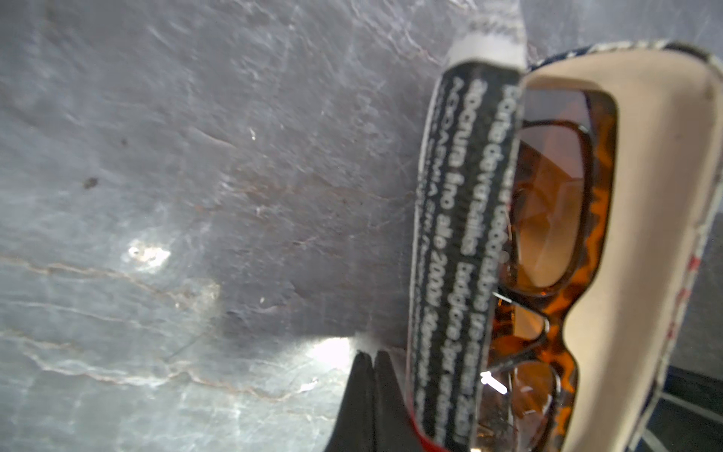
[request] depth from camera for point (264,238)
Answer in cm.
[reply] 8.7
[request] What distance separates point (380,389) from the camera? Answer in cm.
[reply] 7.2
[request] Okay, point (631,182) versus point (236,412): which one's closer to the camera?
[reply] point (631,182)
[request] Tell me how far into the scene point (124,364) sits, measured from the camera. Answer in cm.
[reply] 8.4
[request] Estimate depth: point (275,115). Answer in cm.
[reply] 7.9
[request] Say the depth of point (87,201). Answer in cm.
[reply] 7.1
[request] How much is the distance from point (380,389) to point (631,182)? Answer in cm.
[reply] 8.4
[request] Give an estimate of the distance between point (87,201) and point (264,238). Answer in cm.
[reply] 4.7
